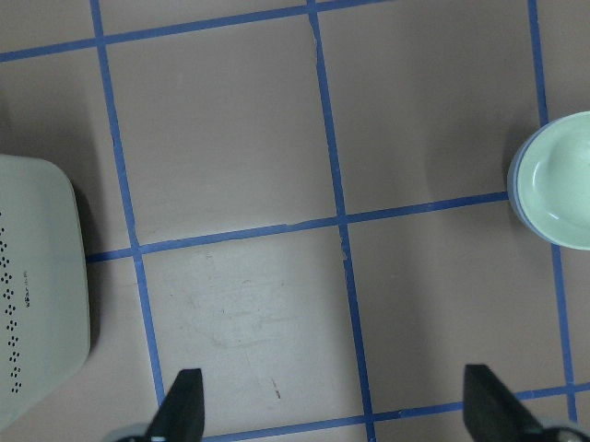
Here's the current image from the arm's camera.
The gripper's remaining advance to be level with the green bowl @ (563, 180) is 324 millimetres.
For alignment with the green bowl @ (563, 180), the direction of travel is right.
In the wrist camera frame, the gripper points at the green bowl @ (563, 180) by going up.
